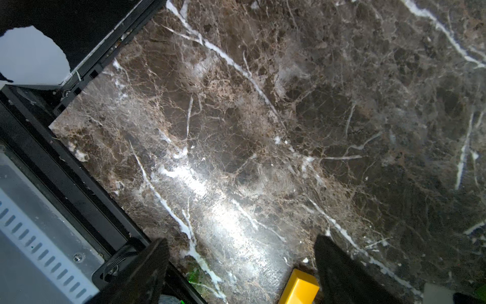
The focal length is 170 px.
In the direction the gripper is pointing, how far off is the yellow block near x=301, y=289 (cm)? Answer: 4.5 centimeters
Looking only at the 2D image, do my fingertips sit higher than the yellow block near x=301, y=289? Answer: Yes
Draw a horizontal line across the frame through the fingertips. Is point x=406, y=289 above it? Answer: No
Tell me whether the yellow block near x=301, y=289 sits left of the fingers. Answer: No
